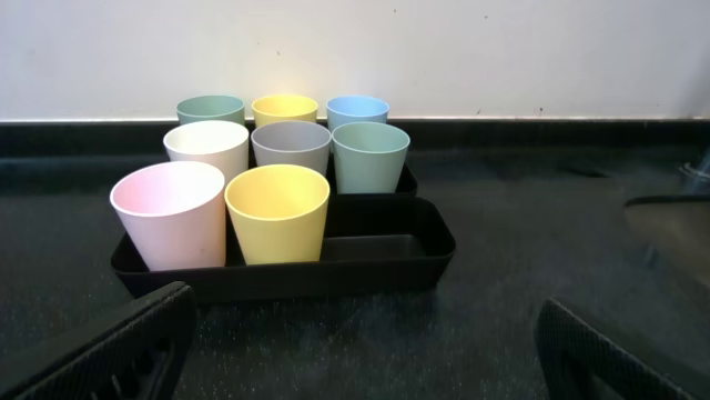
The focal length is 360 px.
Could you tell me the width of the pale yellow cup at (x=277, y=195)? Answer in centimeters. Format: JSON
Answer: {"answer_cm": 6.3}
How far away does the pink cup at (x=166, y=199) sit from the point where this was shot? Answer in centimeters. Format: JSON
Answer: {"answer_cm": 27.9}
Given the pale yellow cup at (x=277, y=195) and the dark tray at (x=388, y=242), return the one closer to the camera. Format: JSON
Answer: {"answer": "pale yellow cup"}
Give the depth of the white cup at (x=220, y=151) relative to the camera. Answer in centimeters. Format: JSON
Answer: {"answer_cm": 30.9}
